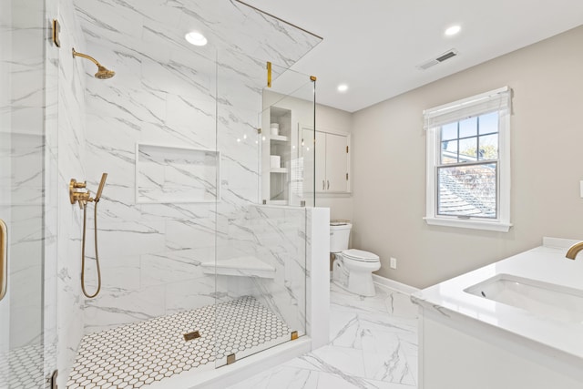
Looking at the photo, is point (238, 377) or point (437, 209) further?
point (437, 209)

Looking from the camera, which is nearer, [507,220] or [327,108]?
[507,220]

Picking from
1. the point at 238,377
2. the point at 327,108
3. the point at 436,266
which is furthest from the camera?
the point at 327,108

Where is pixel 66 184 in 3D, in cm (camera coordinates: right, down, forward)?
(-134, -6, 146)

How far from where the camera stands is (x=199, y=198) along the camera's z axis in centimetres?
250

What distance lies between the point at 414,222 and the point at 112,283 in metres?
3.05

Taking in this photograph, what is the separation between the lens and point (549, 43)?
189 centimetres

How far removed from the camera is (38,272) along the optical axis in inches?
37.9

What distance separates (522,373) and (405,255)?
2.41m

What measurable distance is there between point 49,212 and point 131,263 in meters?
1.25

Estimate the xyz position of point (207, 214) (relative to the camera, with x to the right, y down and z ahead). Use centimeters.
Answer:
(-87, 21, 252)

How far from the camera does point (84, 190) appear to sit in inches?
75.0

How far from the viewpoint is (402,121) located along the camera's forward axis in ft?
9.65

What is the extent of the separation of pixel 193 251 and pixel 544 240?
118 inches

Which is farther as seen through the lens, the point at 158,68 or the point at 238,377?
the point at 158,68

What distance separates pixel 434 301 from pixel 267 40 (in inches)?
82.0

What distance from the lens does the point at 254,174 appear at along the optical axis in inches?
78.3

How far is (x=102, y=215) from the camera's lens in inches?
81.0

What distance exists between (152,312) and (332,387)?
170 cm

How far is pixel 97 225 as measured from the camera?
80.6 inches

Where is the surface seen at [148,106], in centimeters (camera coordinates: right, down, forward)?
(-132, -81, 226)

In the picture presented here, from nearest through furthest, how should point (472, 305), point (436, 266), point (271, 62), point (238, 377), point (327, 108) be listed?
point (472, 305) → point (238, 377) → point (271, 62) → point (436, 266) → point (327, 108)

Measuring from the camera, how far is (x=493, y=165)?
2.25 metres
